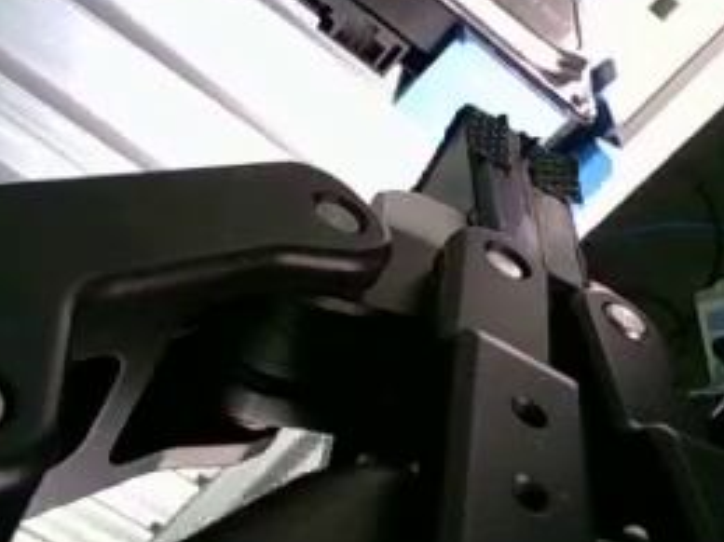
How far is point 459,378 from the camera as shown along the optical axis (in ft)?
0.309

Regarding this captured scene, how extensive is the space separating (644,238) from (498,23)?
117.3 cm

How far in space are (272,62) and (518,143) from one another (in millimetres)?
227

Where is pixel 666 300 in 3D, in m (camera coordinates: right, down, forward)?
(0.385, 0.037, 1.374)

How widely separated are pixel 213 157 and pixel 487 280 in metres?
0.294

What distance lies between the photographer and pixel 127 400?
0.327 ft

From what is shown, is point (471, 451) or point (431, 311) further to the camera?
point (431, 311)

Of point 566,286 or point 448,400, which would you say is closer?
point 448,400

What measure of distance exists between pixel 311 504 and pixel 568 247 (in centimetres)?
6.7

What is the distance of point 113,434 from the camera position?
10.0cm

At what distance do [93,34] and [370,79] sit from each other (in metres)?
0.094

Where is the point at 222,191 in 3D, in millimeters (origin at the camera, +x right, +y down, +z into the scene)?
(-13, -8, 108)

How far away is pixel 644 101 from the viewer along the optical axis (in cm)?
37.1

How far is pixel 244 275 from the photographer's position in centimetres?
10.1

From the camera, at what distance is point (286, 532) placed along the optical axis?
0.080 meters

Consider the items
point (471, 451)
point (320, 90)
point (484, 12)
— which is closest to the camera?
point (471, 451)

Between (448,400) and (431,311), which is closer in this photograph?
(448,400)

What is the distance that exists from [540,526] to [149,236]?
4.2cm

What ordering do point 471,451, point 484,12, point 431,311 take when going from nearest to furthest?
point 471,451, point 431,311, point 484,12

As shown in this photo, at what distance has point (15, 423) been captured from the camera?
0.074 metres

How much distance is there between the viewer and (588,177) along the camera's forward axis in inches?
7.99

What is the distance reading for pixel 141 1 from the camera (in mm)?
371

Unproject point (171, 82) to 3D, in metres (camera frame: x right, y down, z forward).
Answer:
(-0.065, -0.065, 0.386)
